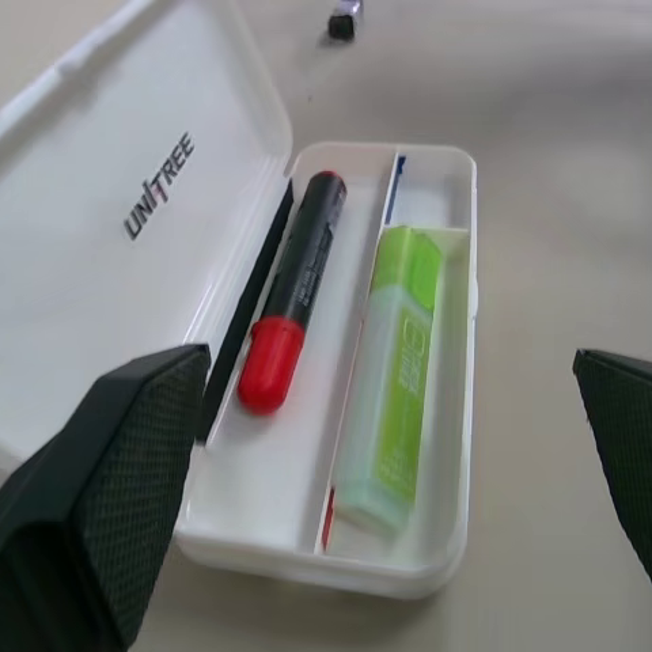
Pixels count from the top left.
How far do you reckon the green highlighter at pixel (381, 433) is from the lid at pixel (97, 223)? (Unit: cm) Number only.

10.1

Find the true width of the red marker. (Unit: cm) Number only.

1.7

Looking at the green highlighter, how wide is it? (Unit: cm) Number only.

2.5

Range to the lid at pixel (97, 223)? (Unit: cm) Number only.

15.0

